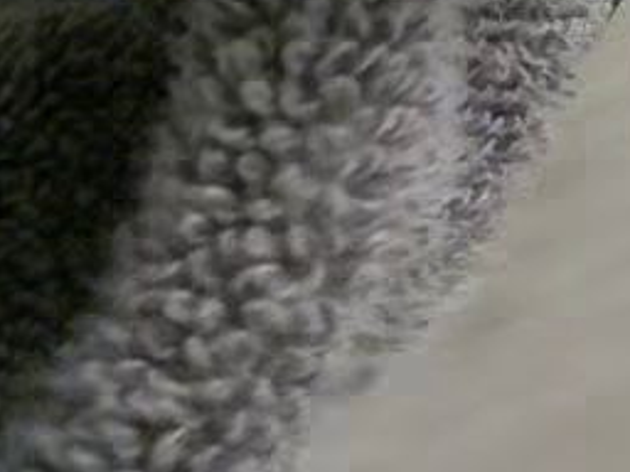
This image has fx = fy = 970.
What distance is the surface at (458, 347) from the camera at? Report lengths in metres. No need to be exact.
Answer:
0.53 metres
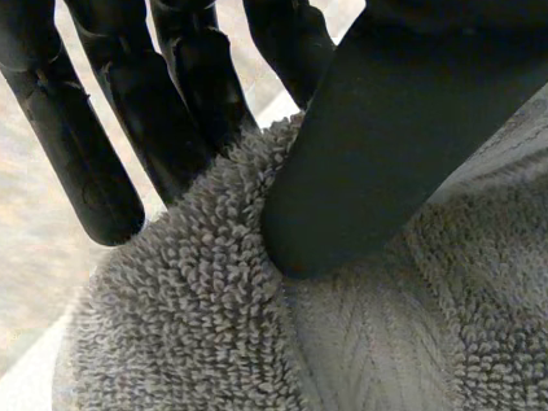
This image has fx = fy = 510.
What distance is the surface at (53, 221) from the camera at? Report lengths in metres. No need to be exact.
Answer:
0.62 metres
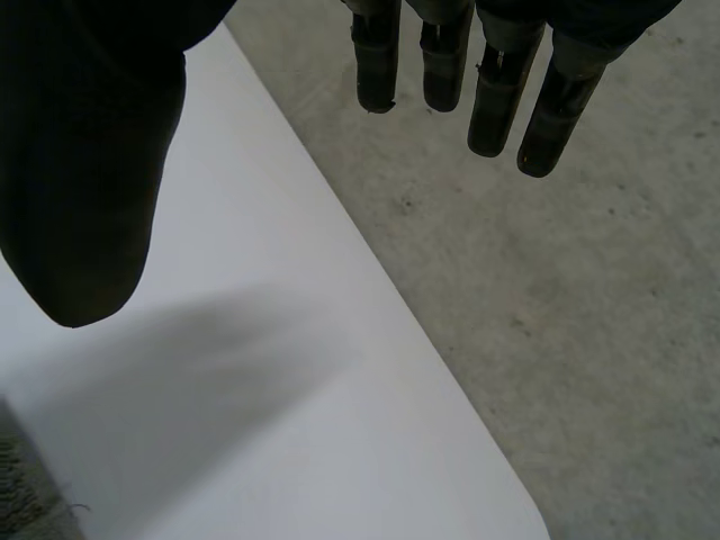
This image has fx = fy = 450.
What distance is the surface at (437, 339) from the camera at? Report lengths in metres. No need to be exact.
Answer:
0.58 metres
